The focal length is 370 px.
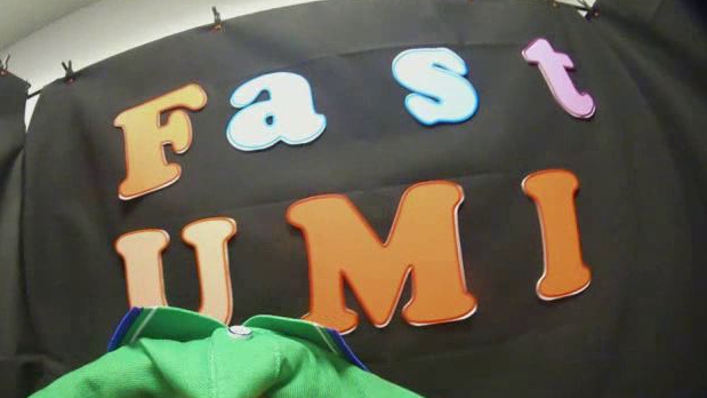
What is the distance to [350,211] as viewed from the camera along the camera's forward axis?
0.786 m

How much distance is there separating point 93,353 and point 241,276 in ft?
1.621

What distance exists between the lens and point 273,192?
0.812 meters

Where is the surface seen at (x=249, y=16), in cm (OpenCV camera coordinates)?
(-27.5, -69.2, 106.1)

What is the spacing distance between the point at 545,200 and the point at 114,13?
2.562 metres

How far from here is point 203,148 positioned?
2.871 ft

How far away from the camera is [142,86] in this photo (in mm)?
968

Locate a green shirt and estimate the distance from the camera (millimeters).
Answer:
[234, 389], 110 millimeters

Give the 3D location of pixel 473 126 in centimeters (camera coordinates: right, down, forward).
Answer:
(29.7, -20.0, 85.6)

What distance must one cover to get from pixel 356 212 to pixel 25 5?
3013 millimetres

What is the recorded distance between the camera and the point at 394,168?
0.819 meters

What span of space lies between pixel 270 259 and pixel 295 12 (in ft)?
2.879

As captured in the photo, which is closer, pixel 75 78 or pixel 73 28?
pixel 75 78

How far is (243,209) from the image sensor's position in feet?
2.628

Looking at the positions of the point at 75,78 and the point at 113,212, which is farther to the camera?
the point at 75,78

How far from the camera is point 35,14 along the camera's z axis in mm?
1774

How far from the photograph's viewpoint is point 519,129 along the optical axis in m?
0.849
